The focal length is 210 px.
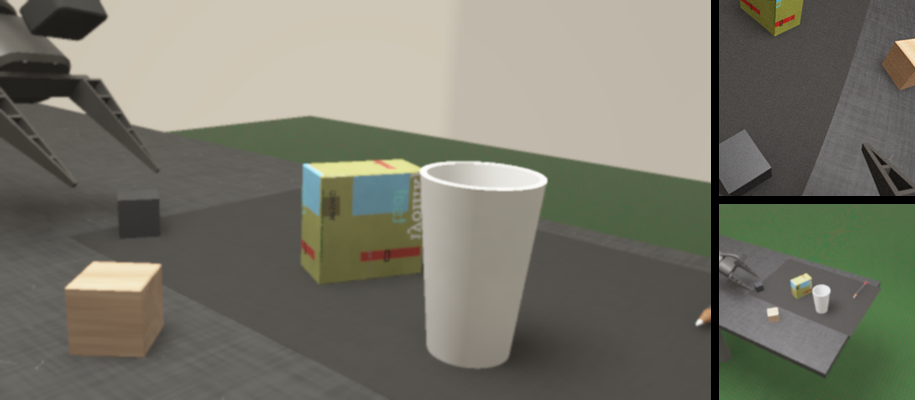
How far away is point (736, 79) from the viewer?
0.203m

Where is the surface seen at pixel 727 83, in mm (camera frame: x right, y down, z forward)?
(-92, -14, 198)

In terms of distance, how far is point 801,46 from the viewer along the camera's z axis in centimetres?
24.6

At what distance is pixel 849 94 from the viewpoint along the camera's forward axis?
219 millimetres

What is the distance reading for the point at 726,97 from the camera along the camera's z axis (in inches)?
7.46

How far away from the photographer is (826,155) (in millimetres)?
178

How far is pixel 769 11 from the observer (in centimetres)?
22.2

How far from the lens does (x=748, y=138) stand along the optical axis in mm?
139

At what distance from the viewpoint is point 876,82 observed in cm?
23.6

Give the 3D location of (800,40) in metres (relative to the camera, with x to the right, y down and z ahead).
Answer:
(-0.021, -0.072, 0.251)

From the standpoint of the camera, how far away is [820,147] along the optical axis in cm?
18.1
